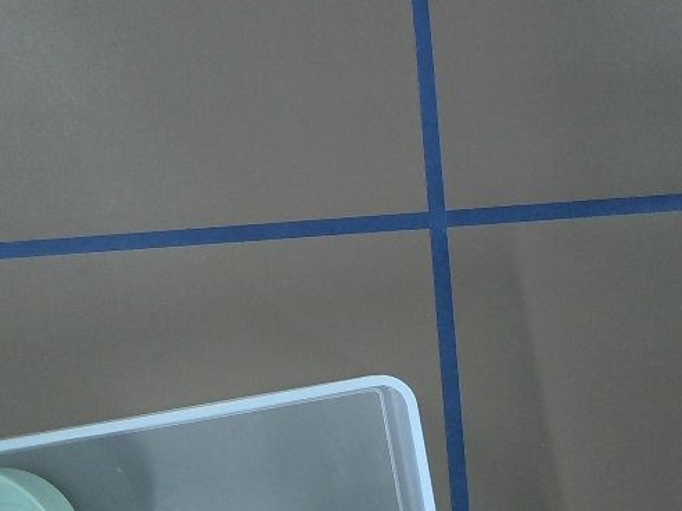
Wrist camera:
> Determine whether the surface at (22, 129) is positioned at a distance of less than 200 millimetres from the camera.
No
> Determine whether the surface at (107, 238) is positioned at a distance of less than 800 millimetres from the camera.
Yes
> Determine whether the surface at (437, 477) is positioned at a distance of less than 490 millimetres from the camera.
Yes
